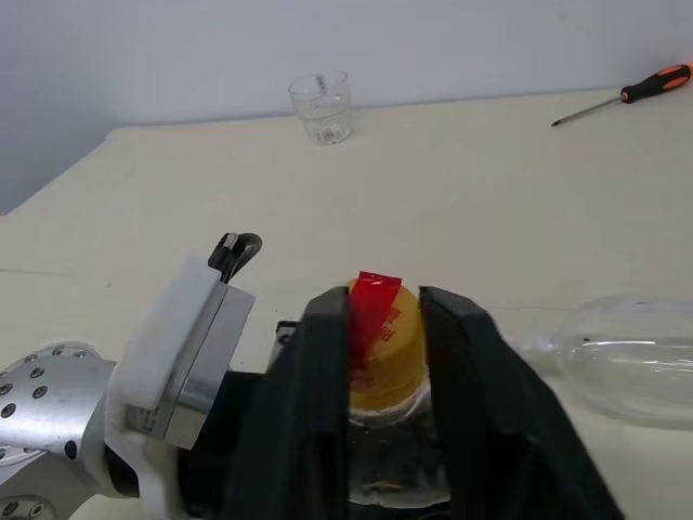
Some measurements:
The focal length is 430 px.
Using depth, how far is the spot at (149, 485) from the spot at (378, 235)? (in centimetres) That's roughly 32.5 centimetres.
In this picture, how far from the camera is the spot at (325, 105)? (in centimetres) I'd estimate 57.5 centimetres.
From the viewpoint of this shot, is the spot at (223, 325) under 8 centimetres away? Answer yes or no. no
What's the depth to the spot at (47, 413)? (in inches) The camera is 6.5 inches from the spot at (47, 413).
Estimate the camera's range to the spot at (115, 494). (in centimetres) Estimated at 17.2 centimetres.
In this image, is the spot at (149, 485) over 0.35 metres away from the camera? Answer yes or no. no
